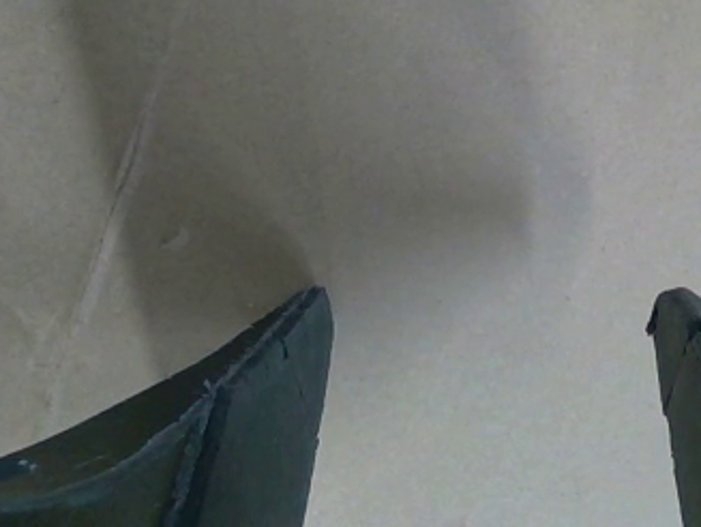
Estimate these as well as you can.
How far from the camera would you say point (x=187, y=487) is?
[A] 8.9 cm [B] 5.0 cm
A
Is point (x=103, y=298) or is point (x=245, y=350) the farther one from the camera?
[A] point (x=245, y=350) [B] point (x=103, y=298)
B
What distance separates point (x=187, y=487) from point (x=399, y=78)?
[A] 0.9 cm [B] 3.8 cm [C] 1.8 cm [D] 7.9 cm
D
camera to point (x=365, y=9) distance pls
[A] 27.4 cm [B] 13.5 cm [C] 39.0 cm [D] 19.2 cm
B
